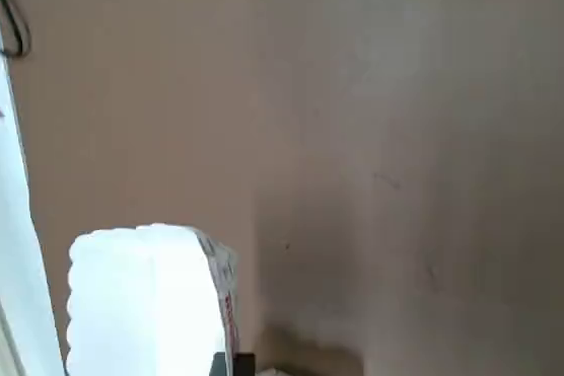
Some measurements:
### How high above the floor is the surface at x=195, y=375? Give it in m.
0.173 metres

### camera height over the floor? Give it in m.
0.299 metres

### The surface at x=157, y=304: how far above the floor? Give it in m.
0.165 metres

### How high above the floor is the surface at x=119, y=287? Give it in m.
0.169 metres

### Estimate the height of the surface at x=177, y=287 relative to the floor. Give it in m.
0.161 metres

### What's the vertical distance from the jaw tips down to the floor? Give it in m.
0.181 metres

